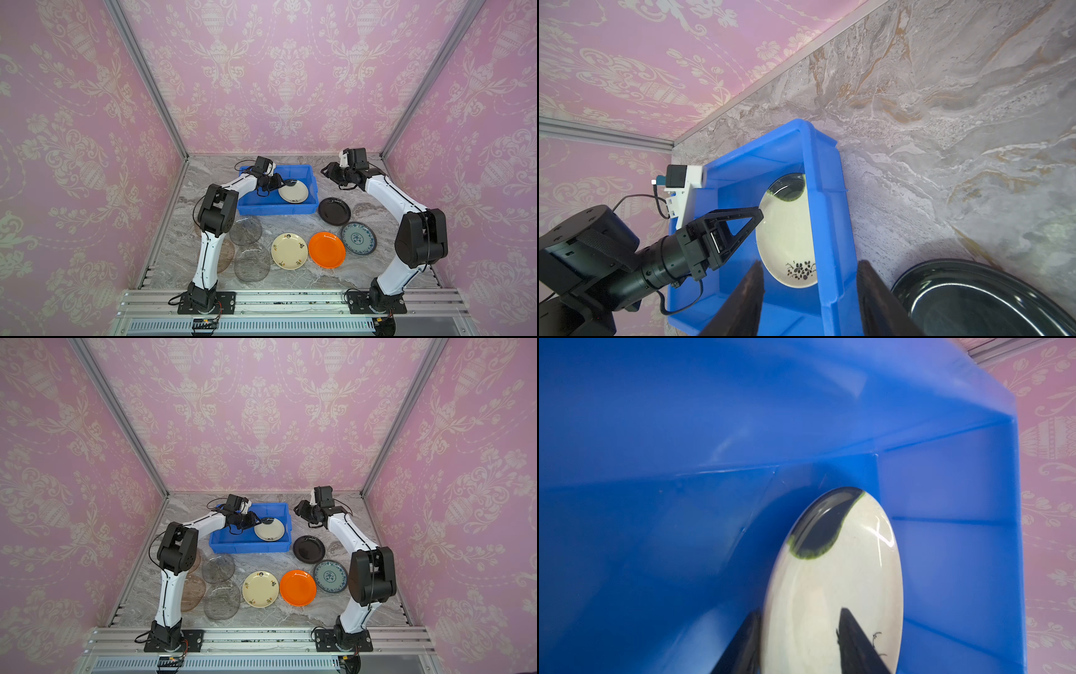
From the lens, pixel (576, 592) is about 7 centimeters away.
The camera's distance to pixel (855, 604) comes out to 16 centimeters.
From the lens, pixel (564, 493) is about 7 centimeters away.
The z-distance from the camera to pixel (921, 627) is 20 centimeters.
Measured from the camera, pixel (781, 472) is 13 centimeters away.
Looking at pixel (843, 657) and pixel (977, 619), what sits nearer the lens is pixel (843, 657).
